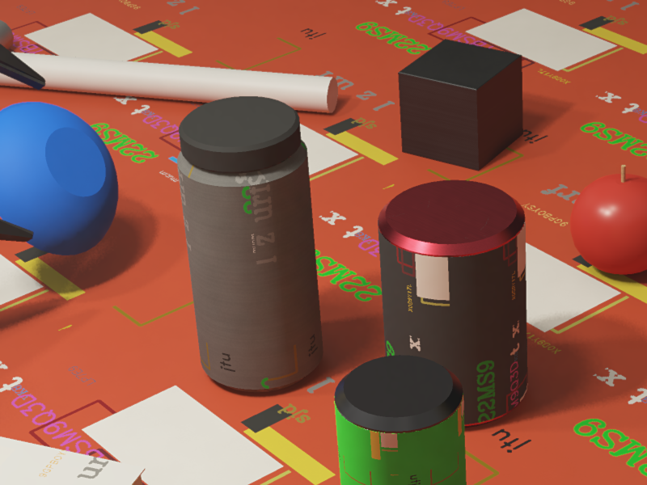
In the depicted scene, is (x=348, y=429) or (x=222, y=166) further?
(x=222, y=166)

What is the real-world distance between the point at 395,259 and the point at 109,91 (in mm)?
461

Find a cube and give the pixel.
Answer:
(461, 103)

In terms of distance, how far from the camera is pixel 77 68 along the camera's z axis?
133.8cm

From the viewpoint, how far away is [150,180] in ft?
4.04

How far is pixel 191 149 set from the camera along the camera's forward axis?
94.7 centimetres

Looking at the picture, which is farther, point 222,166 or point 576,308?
point 576,308

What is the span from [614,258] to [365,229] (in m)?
0.17

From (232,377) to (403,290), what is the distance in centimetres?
12.0

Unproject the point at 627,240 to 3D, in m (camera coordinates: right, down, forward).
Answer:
(0.171, -0.001, 1.058)

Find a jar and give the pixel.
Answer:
(251, 242)

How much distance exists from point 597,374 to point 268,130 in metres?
0.22

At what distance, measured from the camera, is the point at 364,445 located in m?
0.76

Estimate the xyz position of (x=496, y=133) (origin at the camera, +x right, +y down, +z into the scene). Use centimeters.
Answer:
(11.2, -7.0, 121.9)

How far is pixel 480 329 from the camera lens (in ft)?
3.08

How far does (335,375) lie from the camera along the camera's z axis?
3.348 ft

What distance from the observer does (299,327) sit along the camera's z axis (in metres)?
0.99

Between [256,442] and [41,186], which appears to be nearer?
[256,442]

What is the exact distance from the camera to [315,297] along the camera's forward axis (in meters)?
1.00
